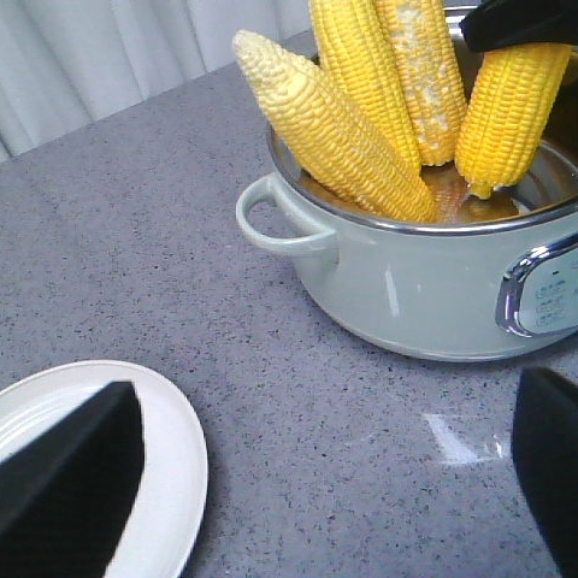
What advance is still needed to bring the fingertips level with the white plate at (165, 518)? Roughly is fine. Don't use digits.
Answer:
One hundred seventy-one millimetres
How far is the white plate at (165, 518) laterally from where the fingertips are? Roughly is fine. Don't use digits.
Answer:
Ninety-one millimetres left
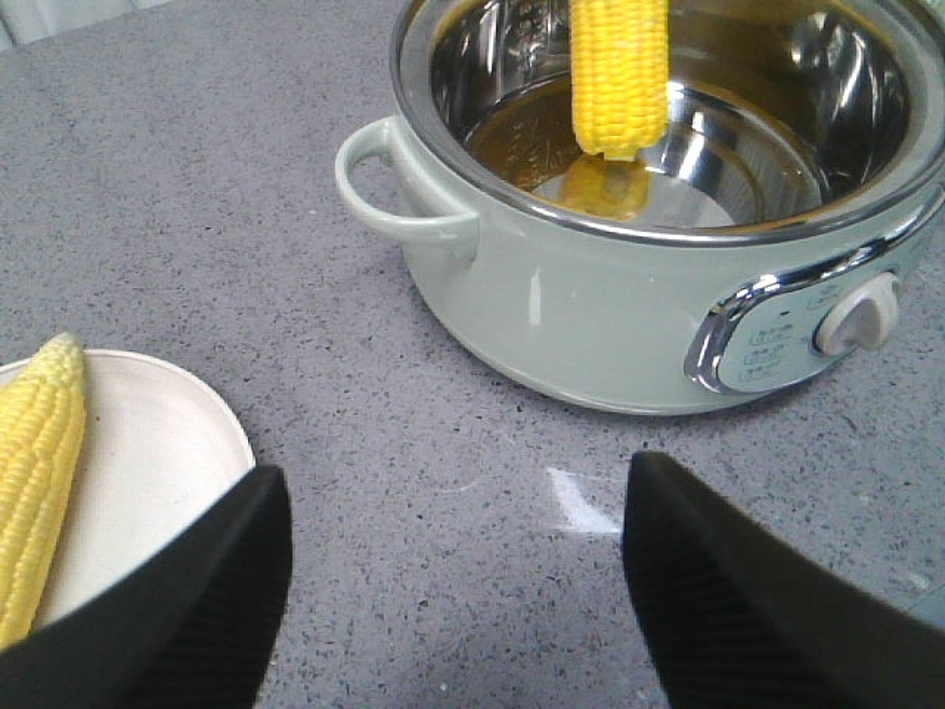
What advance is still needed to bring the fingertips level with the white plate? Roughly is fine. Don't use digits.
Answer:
Two hundred three millimetres
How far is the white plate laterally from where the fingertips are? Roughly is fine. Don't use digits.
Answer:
One hundred thirty-four millimetres left
